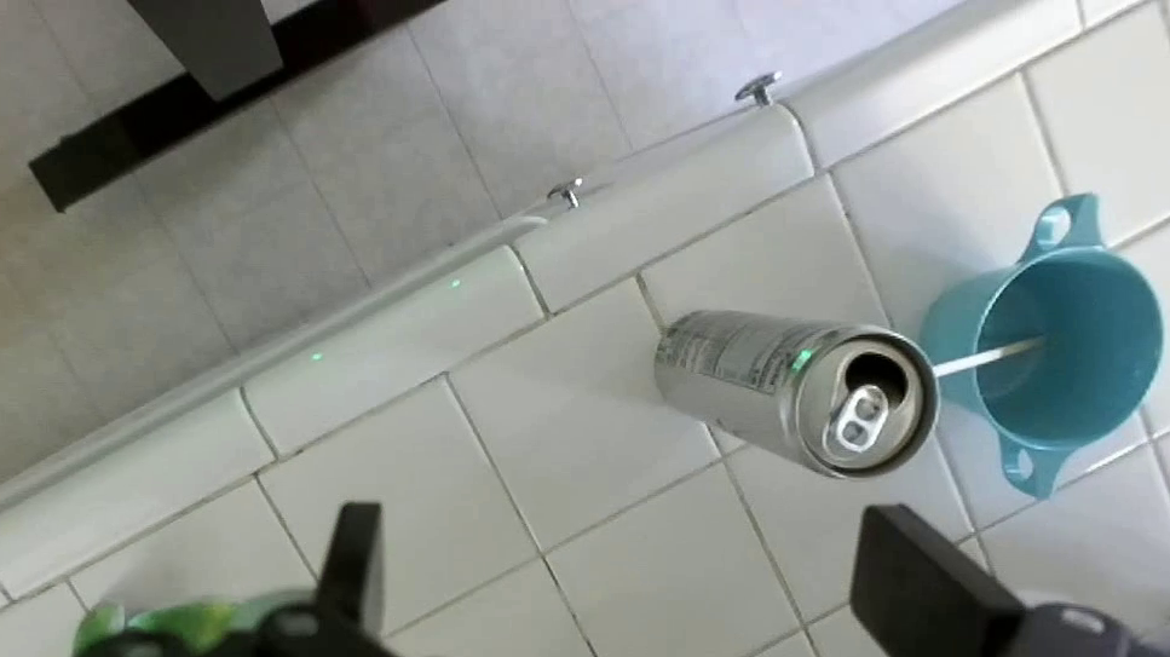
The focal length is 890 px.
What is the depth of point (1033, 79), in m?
0.454
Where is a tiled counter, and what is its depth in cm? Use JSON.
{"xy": [599, 411], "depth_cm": 46.4}
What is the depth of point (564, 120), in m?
1.360
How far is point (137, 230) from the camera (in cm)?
131.5
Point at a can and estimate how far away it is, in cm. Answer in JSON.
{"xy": [756, 375], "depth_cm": 34.4}
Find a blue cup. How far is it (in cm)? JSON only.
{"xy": [1083, 327], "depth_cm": 44.3}
